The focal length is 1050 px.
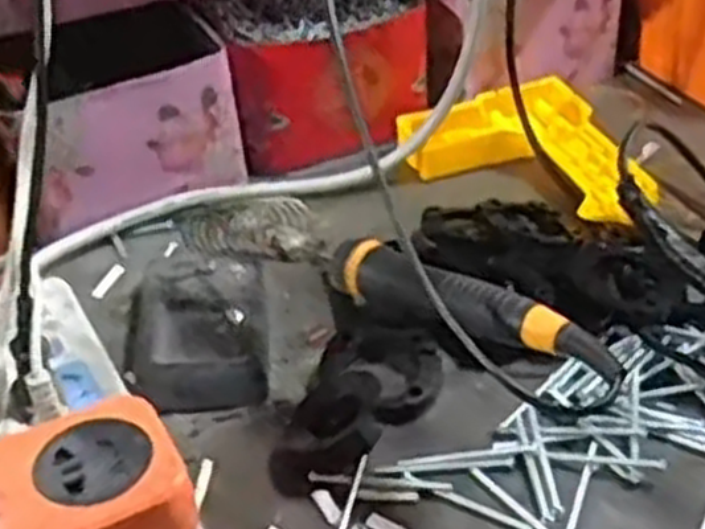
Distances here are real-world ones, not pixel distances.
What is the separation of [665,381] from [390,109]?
10.35 inches

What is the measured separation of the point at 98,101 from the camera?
1.888 feet

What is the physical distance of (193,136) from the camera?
61.6 centimetres

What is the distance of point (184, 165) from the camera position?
62.0 centimetres

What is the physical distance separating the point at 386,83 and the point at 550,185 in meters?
0.120

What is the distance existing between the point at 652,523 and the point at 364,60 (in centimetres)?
34.1

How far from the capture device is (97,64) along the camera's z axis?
0.656 meters

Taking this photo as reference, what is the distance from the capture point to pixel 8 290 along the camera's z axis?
44.0cm

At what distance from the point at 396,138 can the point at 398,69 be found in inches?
1.67

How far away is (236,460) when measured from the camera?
0.472 metres

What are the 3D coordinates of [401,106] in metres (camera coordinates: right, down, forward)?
(0.032, -0.099, 0.672)

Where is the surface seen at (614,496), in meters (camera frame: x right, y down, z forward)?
(0.114, 0.101, 0.443)

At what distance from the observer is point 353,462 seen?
45.5 cm

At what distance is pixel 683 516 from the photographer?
43.0 centimetres

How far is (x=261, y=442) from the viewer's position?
0.480m

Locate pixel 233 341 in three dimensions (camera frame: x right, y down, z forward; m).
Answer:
(-0.058, 0.039, 0.521)

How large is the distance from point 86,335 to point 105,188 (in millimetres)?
123
